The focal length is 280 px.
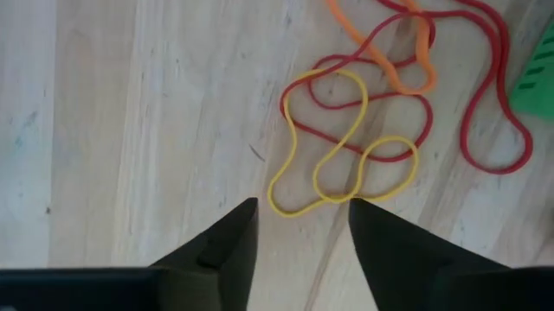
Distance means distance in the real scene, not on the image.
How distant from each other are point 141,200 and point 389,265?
16.0cm

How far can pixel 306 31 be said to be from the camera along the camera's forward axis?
0.14m

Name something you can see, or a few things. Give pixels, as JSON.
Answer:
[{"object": "yellow rubber band", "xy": [341, 142]}]

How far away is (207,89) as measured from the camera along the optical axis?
6.26 inches

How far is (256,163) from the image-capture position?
0.17 meters

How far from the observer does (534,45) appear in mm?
134

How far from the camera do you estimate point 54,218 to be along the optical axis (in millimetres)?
195

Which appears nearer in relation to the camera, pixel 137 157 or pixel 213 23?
pixel 213 23

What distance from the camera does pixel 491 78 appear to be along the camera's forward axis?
0.14 meters

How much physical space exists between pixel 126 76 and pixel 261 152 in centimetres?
9.1

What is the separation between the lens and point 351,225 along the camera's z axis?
0.10m

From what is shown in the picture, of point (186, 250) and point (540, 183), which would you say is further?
point (540, 183)

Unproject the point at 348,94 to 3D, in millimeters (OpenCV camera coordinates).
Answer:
(37, -34, 150)

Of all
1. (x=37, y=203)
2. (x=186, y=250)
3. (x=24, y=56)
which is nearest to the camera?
(x=186, y=250)

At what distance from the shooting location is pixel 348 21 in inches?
5.56

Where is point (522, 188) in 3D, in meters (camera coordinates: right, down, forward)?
(0.132, 0.017, 0.151)

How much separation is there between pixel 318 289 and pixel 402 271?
126 millimetres
